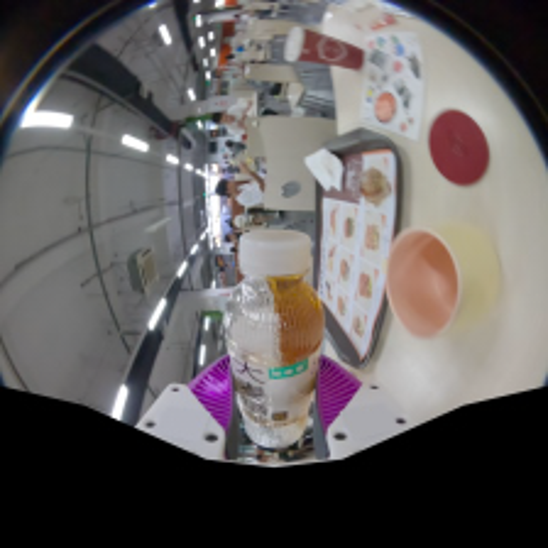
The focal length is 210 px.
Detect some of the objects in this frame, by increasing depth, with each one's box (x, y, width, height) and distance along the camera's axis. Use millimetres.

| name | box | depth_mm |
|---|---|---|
| pink bowl | [387, 230, 73, 108] | 177 |
| white printed paper | [318, 149, 78, 211] | 362 |
| white napkin | [303, 149, 39, 42] | 393 |

